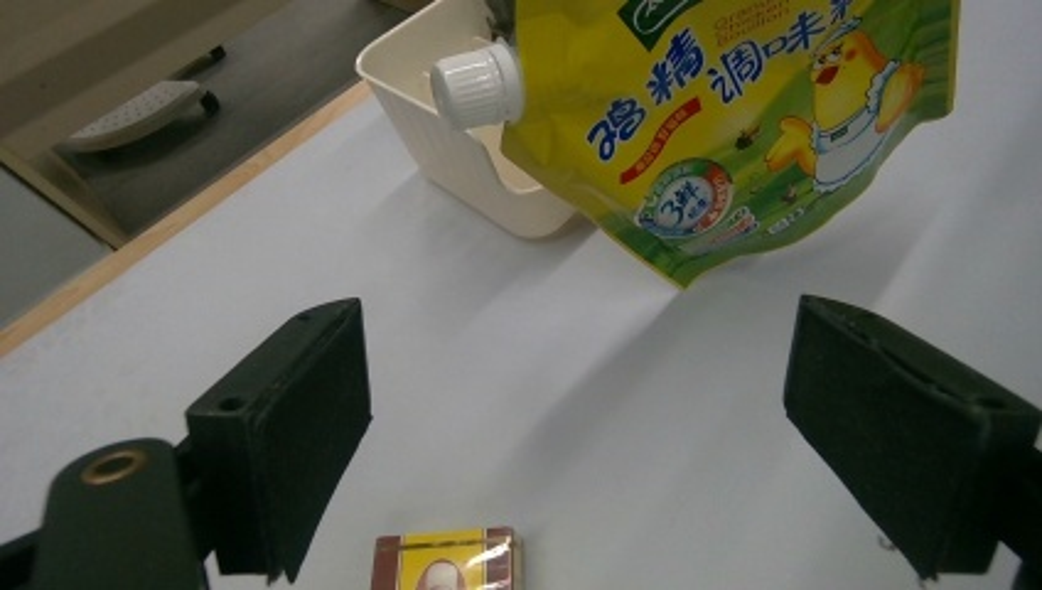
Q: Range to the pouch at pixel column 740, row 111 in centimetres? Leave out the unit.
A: 18.0
